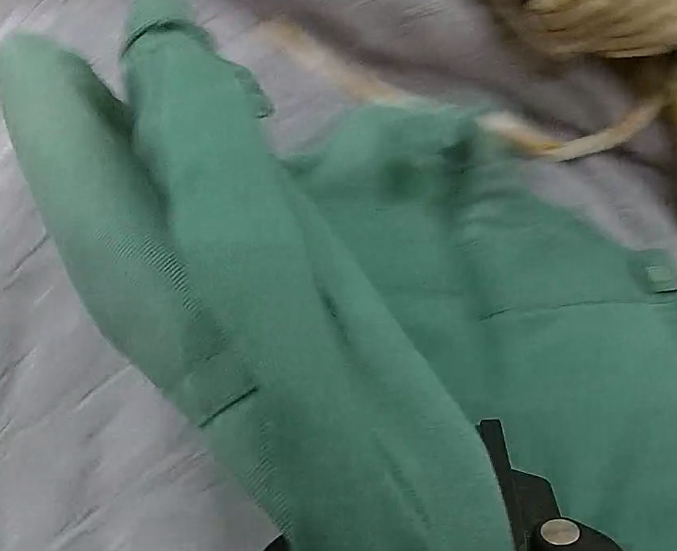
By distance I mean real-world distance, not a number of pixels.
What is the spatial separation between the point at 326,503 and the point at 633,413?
0.293 metres

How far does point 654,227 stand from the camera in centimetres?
39.5

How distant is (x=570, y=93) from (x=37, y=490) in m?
0.421

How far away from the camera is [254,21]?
33.0 cm

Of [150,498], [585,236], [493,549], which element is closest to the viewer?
[493,549]

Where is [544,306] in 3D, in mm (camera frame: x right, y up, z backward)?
(129, -20, -295)

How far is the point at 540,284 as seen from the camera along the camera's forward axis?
0.300m

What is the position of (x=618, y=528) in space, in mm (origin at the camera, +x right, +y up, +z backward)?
(163, -155, -236)

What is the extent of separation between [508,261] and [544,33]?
0.567 ft

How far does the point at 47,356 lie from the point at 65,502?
61mm

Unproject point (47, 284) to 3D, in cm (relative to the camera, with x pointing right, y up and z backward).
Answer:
(-13.8, -0.2, -20.4)

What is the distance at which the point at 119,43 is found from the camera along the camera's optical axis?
0.936 ft

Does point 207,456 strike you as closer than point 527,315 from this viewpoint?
Yes

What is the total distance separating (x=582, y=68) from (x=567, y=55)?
30 millimetres

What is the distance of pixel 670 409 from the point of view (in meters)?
0.288

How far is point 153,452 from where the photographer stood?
0.187 meters

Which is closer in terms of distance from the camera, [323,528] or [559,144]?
[323,528]

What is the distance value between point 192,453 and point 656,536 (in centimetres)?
28.0

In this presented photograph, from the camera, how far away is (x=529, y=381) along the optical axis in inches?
10.53

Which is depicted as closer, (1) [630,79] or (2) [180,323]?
(2) [180,323]

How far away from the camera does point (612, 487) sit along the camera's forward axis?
251 millimetres

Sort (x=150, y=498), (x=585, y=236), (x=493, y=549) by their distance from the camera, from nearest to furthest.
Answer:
(x=493, y=549), (x=150, y=498), (x=585, y=236)

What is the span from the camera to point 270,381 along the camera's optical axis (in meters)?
0.078
